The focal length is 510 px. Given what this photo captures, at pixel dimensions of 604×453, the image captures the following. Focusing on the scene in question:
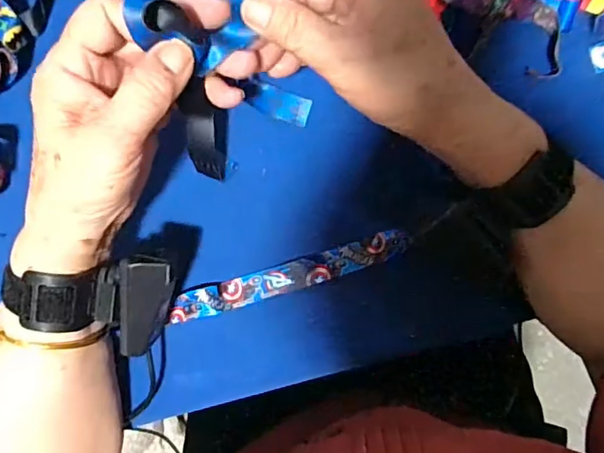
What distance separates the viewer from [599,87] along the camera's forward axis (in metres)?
0.367

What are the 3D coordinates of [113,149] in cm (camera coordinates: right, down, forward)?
(-9.3, -3.8, 25.1)

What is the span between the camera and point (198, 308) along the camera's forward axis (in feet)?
1.167

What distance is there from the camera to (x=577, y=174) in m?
0.286

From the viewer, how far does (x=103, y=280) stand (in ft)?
0.994

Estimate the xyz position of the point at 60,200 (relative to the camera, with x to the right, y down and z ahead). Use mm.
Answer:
(-123, -13, 260)

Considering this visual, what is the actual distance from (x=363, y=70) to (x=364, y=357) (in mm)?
218

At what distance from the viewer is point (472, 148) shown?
27.7 centimetres

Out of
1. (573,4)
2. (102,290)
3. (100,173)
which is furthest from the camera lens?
(573,4)

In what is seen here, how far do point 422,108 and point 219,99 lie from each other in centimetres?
11.8

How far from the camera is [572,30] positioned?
364 millimetres

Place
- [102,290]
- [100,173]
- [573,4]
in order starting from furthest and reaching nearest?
[573,4] > [102,290] > [100,173]

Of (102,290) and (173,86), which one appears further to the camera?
(102,290)

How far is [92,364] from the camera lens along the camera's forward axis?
31.6 centimetres

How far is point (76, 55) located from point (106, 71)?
1.7cm

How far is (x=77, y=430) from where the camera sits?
31.9 centimetres

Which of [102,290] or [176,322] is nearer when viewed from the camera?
[102,290]

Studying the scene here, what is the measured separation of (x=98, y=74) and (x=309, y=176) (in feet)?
0.528

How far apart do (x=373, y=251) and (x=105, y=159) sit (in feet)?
0.631

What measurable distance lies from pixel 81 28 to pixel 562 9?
314 mm

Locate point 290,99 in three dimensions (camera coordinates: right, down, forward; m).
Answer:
(-0.008, -0.090, 0.360)

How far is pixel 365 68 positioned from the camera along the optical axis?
251 mm

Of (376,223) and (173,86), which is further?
(376,223)
